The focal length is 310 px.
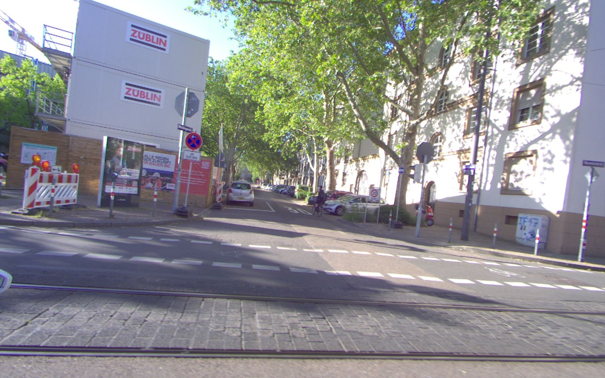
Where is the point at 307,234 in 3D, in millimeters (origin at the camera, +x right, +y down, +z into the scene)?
(133, 1220, 10666)

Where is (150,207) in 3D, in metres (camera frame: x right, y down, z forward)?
(-6.33, 0.39, 12.79)

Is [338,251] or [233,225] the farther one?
[233,225]

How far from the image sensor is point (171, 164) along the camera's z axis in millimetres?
15247

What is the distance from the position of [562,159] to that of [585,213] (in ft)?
7.57

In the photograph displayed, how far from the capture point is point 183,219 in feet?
34.3

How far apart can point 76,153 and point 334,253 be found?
12.8 m

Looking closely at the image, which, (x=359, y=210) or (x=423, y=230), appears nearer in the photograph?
(x=423, y=230)

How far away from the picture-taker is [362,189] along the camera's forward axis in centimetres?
3547

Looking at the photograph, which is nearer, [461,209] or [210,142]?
[461,209]

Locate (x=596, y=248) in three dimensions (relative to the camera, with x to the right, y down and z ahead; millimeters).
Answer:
(12117, 2017, 12902)

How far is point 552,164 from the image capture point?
13.4 metres

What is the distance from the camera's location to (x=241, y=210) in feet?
54.3

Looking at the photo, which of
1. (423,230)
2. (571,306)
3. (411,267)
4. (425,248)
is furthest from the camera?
(423,230)

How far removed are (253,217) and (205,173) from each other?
3.77 metres

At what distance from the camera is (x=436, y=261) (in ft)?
27.9

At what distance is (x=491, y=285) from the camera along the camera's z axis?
6.56 meters

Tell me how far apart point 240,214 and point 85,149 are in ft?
24.2

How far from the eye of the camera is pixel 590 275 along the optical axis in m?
9.25

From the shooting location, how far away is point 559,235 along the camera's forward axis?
12788mm

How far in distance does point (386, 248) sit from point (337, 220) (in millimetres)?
7979

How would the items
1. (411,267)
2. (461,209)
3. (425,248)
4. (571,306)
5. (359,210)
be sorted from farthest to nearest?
(461,209)
(359,210)
(425,248)
(411,267)
(571,306)

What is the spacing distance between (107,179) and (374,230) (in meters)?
11.0
